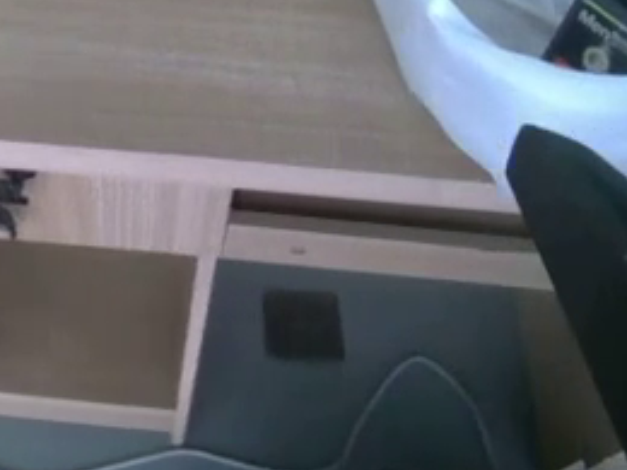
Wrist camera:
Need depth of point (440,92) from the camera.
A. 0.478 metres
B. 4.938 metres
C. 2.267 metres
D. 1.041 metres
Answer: A
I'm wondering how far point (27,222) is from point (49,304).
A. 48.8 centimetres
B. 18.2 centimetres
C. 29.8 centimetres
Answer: A
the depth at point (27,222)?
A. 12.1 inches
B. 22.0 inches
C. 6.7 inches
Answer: B
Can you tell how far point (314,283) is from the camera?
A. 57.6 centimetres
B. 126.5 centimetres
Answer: B
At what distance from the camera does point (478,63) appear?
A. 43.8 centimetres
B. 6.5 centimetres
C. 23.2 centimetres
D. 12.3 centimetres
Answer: A
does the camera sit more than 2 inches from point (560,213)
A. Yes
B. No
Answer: A
